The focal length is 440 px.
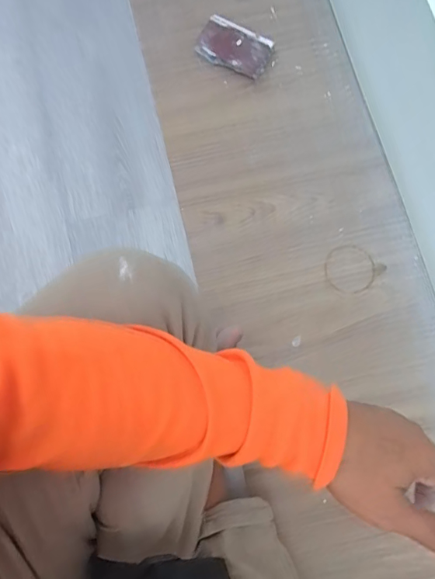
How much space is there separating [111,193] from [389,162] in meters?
0.382

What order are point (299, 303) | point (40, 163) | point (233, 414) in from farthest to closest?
point (40, 163) > point (299, 303) > point (233, 414)

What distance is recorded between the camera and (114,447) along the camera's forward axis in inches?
11.16

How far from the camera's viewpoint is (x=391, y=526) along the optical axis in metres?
0.299

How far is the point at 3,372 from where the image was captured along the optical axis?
0.250m

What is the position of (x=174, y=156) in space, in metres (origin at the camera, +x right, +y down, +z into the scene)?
(-0.060, -0.185, 0.612)

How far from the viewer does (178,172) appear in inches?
23.94

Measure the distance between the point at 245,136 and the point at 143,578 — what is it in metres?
0.518

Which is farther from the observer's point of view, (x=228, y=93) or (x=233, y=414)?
(x=228, y=93)

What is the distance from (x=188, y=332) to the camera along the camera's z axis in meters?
0.363

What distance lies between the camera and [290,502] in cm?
51.8

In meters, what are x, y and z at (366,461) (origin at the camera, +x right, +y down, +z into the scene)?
(0.101, 0.117, 0.300)

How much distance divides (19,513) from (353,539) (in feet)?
1.211

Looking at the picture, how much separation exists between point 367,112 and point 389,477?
1.623 feet

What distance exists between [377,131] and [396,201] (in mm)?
104

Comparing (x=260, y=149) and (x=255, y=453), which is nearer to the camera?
(x=255, y=453)

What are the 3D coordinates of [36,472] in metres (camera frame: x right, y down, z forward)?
(-0.136, 0.138, 0.332)

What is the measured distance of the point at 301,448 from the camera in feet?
0.980

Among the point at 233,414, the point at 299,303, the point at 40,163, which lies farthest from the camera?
the point at 40,163

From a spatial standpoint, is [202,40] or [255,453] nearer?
[255,453]

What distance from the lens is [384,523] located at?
29.9 centimetres

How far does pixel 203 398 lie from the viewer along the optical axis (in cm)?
29.1

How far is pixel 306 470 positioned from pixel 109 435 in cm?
13.5
